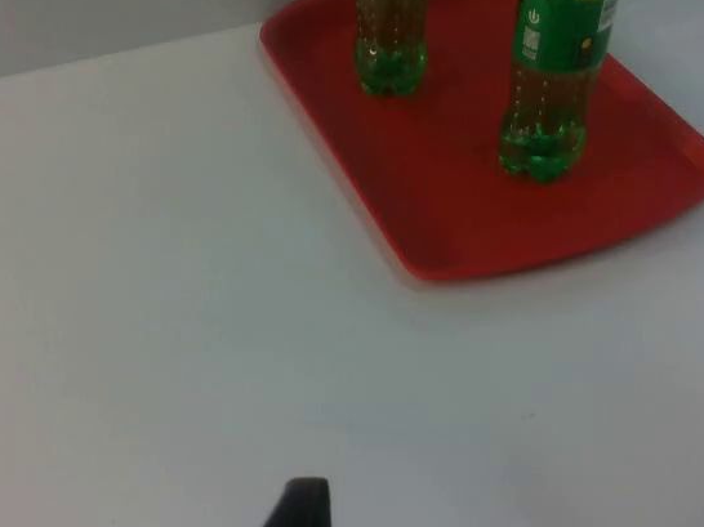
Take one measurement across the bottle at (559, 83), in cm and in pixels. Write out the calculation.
Physical size ~ 5.3 cm
Edges: (511, 76), (591, 88)
Apparent size = sqrt((591 - 511)**2 + (88 - 76)**2) = 81 px
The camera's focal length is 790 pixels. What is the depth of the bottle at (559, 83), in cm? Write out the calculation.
Depth = focal length * physical size / apparent size = 790 * 5.3 / 81 = 51.7 cm
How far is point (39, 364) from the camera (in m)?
0.485
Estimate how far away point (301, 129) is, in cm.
62.6
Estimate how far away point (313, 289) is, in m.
0.517
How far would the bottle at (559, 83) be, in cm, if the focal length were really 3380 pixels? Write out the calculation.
Depth = focal length * physical size / apparent size = 3380 * 5.3 / 81 = 221.2 cm
